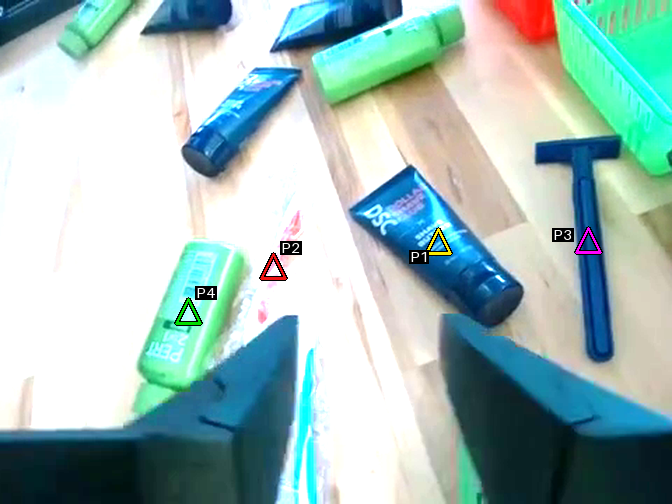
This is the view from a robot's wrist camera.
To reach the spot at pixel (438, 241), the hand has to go right.
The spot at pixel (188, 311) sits 23.7 centimeters from the camera.
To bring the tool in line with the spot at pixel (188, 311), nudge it left.
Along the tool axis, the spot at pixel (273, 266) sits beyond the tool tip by 13.6 centimeters.
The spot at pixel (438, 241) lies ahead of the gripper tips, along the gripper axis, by 10.5 centimeters.
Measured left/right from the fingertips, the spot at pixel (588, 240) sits 10.3 centimeters right.
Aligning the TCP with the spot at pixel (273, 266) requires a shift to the left.
